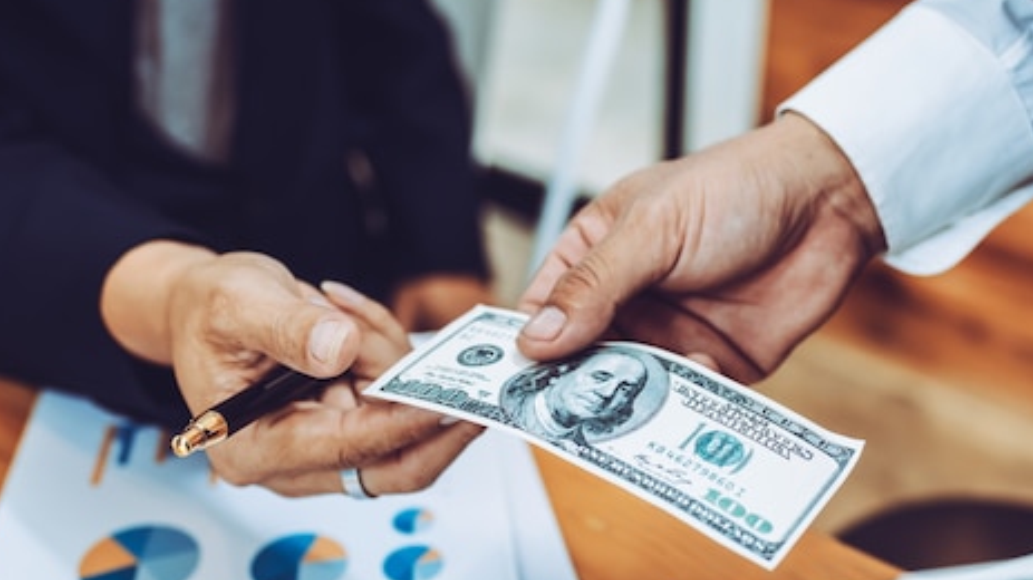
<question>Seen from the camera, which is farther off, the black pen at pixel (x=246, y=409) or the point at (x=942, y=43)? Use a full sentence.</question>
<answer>Comparing the black pen at pixel (x=246, y=409) with the point at (x=942, y=43), the object at greater depth is the point at (x=942, y=43).</answer>
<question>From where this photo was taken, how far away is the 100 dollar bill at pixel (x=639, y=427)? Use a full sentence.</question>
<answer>The distance from the camera to the 100 dollar bill at pixel (x=639, y=427) comes out to 50.4 centimeters.</answer>
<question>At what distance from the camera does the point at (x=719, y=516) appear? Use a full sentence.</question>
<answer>From the lens, the point at (x=719, y=516) is about 47.0 centimeters away.</answer>
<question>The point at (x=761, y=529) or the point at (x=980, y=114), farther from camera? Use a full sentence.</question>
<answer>Comparing the point at (x=761, y=529) with the point at (x=980, y=114), the object at greater depth is the point at (x=980, y=114).</answer>
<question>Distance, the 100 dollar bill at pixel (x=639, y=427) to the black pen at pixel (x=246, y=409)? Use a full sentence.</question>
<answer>The distance from the 100 dollar bill at pixel (x=639, y=427) to the black pen at pixel (x=246, y=409) is 13.0 centimeters.</answer>
